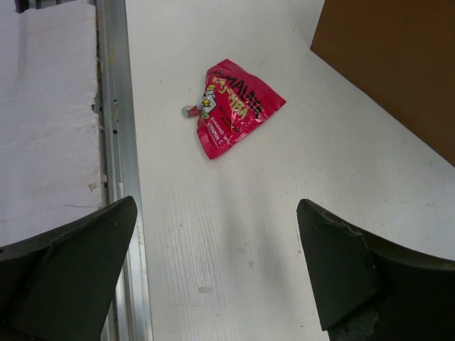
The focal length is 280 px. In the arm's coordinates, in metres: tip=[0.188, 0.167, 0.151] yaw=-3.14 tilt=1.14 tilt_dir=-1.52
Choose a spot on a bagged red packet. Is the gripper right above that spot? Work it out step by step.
Bagged red packet: at (237, 102)
Spot straight below the gripper: (234, 224)
Gap right in the picture ~ 0.004 m
Gap up in the picture ~ 0.127 m
Picture right, in the arm's axes = (cos(yaw), sin(yaw)) = (cos(-3.14), sin(-3.14)) = (-1.000, -0.002)
Picture up, in the arm's axes = (-sin(yaw), cos(yaw)) = (0.002, -1.000)
Move = gap right * picture right + gap up * picture up = 0.004 * (-1.000, -0.002) + 0.127 * (0.002, -1.000) = (-0.004, -0.127) m
Goal = tip + move = (0.188, 0.167) + (-0.004, -0.127) = (0.184, 0.040) m
Length of the move = sqrt((-0.004)**2 + (-0.127)**2) = 0.127 m
Lined up (within 0.02 m)? 0.127 >= 0.02, so no
